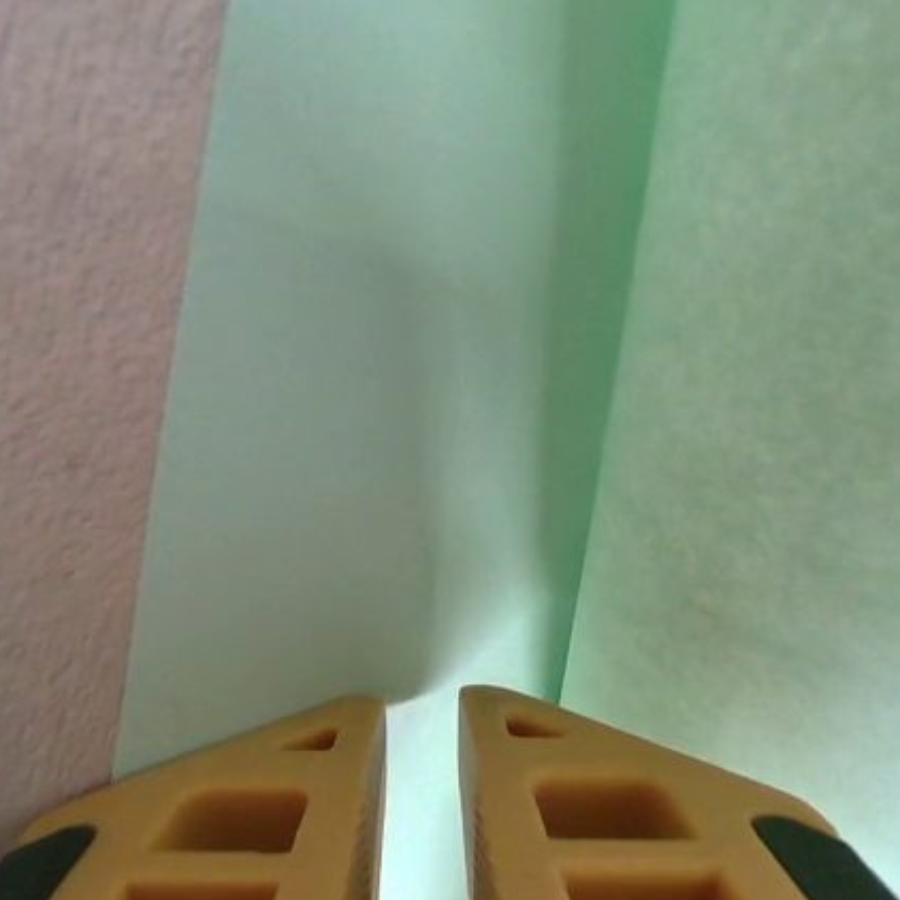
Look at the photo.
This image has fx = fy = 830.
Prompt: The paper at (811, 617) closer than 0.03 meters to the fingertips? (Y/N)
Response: N.

